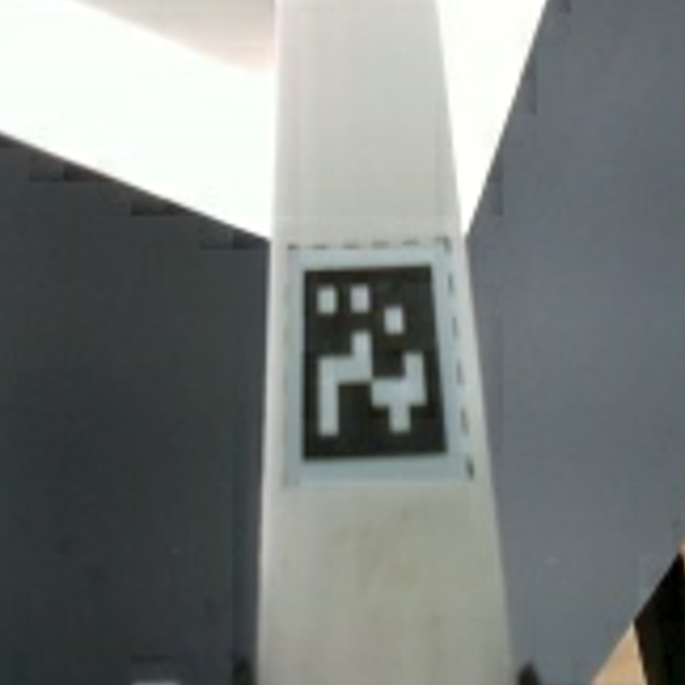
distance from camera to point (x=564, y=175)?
0.220 m
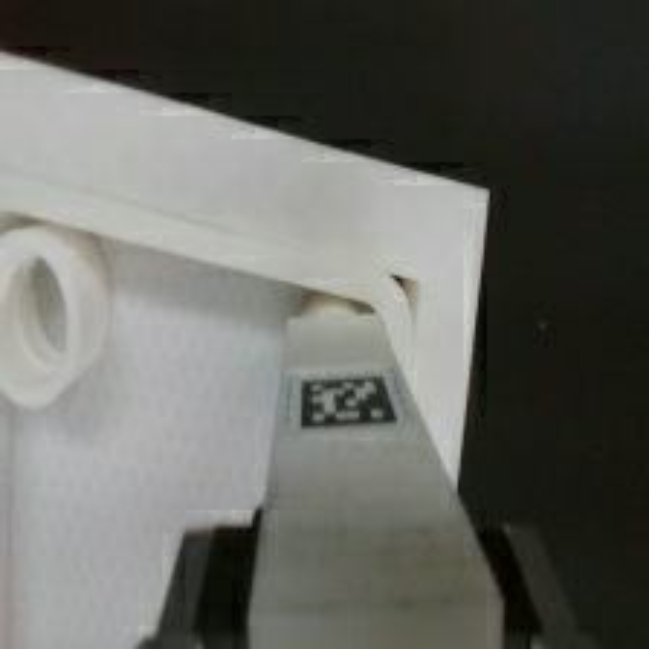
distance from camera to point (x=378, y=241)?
0.155 m
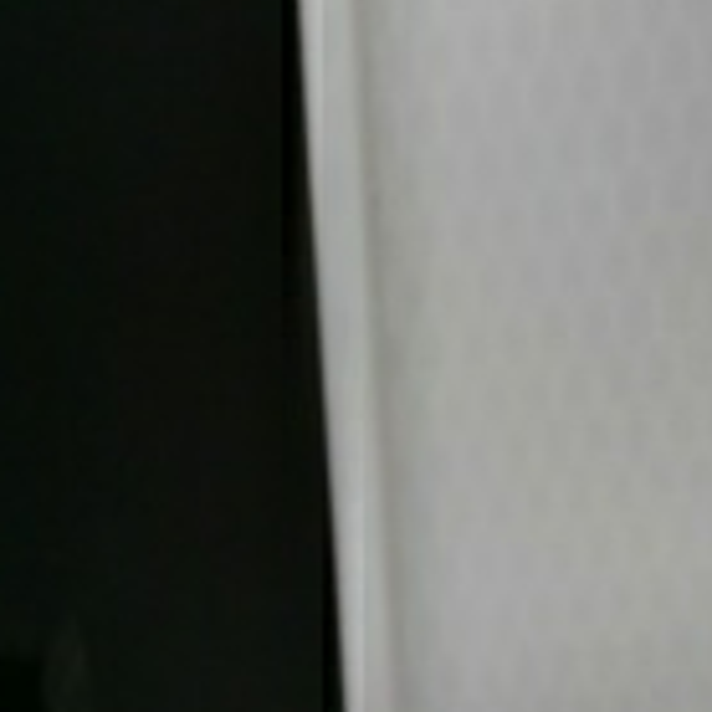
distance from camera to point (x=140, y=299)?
0.146 m
